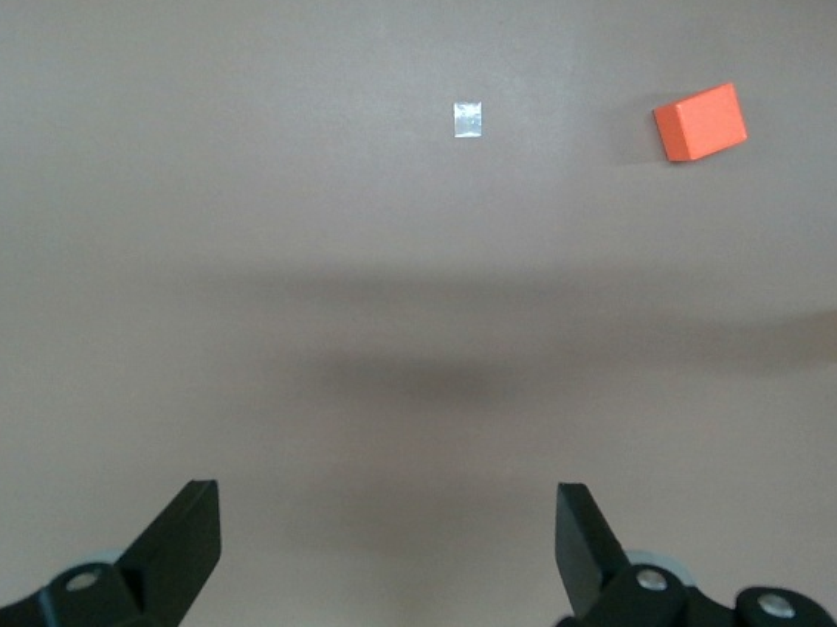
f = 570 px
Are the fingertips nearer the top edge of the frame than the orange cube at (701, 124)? No.
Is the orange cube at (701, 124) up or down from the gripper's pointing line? To aim directly at the orange cube at (701, 124), the end effector must shift, in its own frame, up.
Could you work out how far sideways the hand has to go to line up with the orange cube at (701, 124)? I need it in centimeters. Roughly 23.8 cm to the right for the orange cube at (701, 124).
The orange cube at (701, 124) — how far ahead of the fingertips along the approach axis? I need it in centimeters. Around 32.0 cm forward.
